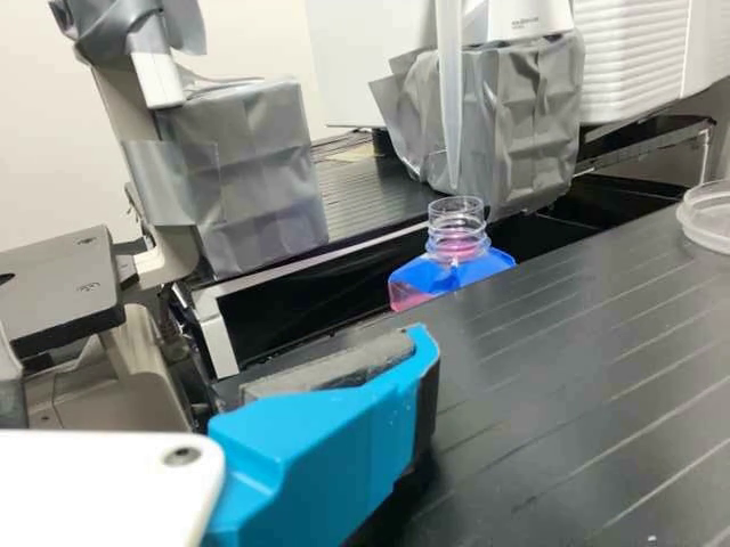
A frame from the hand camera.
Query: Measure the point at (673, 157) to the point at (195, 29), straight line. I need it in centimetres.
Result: roughly 59.2 centimeters
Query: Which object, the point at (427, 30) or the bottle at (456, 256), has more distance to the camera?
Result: the point at (427, 30)
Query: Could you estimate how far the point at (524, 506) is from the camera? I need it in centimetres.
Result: roughly 14.6 centimeters
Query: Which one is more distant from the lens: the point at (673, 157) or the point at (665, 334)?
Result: the point at (673, 157)
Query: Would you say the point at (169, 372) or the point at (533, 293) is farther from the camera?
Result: the point at (169, 372)
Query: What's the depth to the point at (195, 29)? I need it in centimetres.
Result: roughly 25.5 centimeters
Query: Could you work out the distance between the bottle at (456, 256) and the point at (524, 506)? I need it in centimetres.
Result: roughly 17.2 centimeters
